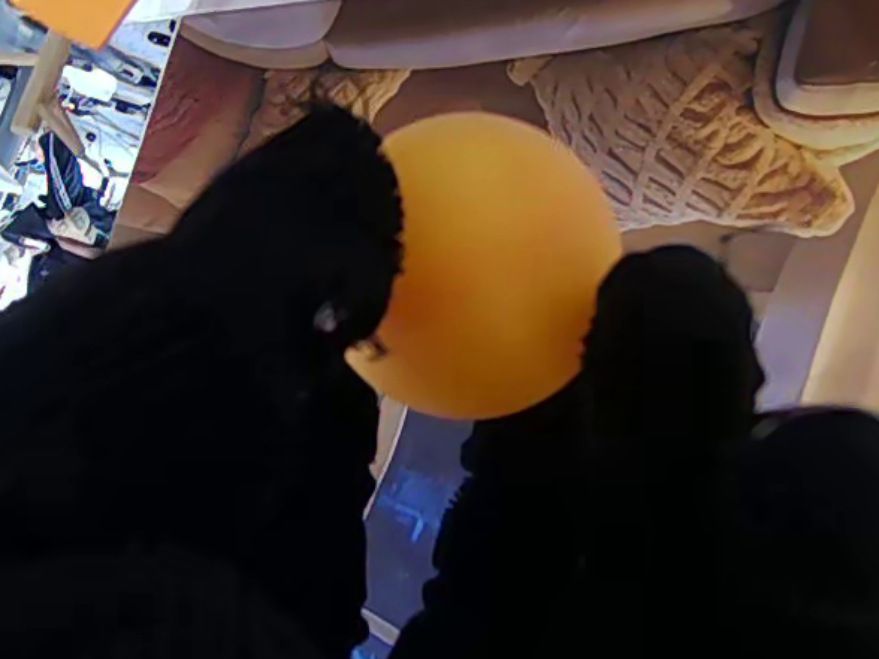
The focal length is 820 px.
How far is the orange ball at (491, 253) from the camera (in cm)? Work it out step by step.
Physical span: about 4.2 cm
Edges: (465, 417), (514, 120)
Apparent span = sqrt((514 - 465)^2 + (417 - 120)^2) = 301 px
Distance = focal length * physical span / apparent span = 820 * 4.2 / 301 = 11.4 cm
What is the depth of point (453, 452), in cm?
60.7
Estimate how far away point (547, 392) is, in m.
0.117
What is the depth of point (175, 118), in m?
0.976
